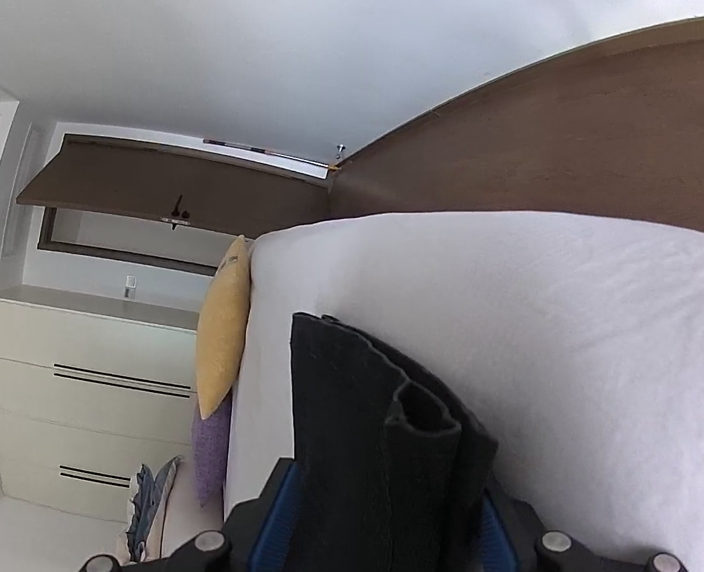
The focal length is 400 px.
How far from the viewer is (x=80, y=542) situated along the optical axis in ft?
7.09

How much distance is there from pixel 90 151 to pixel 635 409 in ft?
11.82

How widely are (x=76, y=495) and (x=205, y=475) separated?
2.48 meters

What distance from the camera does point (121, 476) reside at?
259.8 centimetres

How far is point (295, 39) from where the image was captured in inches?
57.36

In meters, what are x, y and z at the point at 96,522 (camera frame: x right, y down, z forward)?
(-2.330, 1.899, 2.472)

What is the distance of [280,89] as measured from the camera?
6.355 ft

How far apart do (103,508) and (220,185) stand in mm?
2878

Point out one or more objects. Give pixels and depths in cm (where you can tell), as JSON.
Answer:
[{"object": "bed", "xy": [636, 368]}, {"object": "yellow pillow", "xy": [222, 337], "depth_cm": 107.2}, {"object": "purple pillow", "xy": [212, 458], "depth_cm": 124.0}]

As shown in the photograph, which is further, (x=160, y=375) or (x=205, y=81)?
(x=160, y=375)

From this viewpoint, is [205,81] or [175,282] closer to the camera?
[205,81]

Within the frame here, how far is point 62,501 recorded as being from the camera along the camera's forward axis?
242.1cm

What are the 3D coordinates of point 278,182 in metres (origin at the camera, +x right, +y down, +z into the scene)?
(-0.584, -0.837, 3.063)

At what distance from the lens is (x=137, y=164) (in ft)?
8.88

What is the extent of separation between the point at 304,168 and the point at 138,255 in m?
1.69

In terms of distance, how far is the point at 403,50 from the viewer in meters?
1.36

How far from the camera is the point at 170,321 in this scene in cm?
286.2

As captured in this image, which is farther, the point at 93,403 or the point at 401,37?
the point at 93,403
